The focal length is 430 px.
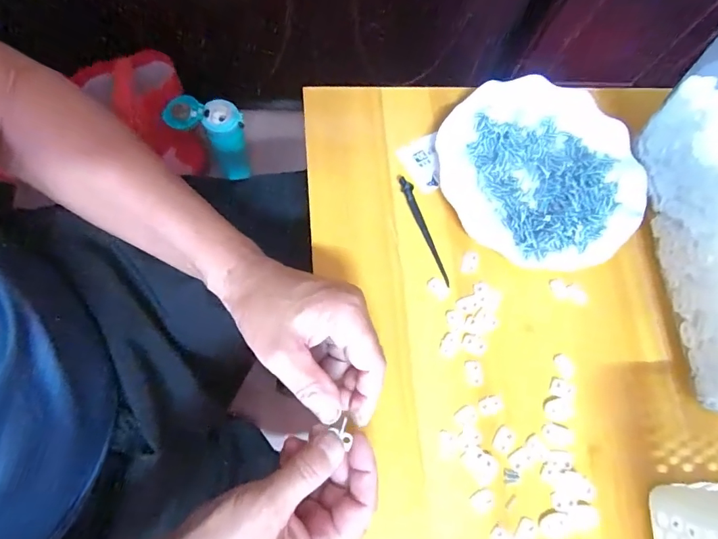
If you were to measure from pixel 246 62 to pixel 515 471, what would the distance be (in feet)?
2.446

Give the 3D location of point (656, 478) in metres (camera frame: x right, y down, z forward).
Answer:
(0.238, 0.167, 0.346)

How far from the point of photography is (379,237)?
38.1 centimetres

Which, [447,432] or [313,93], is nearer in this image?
[447,432]

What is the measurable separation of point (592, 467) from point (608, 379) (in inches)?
2.82

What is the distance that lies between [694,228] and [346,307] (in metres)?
0.291

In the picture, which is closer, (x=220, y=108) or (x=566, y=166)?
(x=566, y=166)

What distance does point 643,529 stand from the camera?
0.334 metres

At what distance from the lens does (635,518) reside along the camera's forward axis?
33.5cm

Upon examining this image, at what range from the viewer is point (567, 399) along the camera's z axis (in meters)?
0.351

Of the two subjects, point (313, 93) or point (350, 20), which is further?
point (350, 20)

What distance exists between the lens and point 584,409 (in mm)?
353

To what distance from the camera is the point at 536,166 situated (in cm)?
40.1

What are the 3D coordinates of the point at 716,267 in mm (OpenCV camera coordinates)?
(270, -1, 328)

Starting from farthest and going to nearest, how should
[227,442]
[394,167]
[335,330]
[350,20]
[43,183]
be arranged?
1. [350,20]
2. [227,442]
3. [394,167]
4. [43,183]
5. [335,330]

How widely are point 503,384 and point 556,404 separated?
1.79 inches

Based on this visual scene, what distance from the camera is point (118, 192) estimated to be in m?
0.304

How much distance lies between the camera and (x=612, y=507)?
33.5cm

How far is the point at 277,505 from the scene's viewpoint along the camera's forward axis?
25.3 cm

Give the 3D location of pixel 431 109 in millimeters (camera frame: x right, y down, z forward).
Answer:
(69, -152, 411)

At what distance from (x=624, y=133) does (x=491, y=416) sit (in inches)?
11.40

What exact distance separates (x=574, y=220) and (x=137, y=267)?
0.402 metres

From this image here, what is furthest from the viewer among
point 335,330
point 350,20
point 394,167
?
point 350,20
